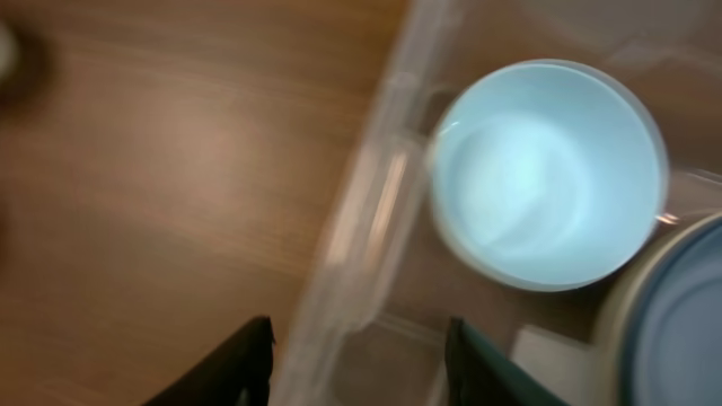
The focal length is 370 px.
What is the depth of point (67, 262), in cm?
26.0
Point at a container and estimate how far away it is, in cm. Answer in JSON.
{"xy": [389, 287], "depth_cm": 25.4}
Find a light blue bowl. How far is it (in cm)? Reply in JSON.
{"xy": [549, 173], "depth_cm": 23.0}
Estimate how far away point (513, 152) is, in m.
0.23
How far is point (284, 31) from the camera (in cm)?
27.7
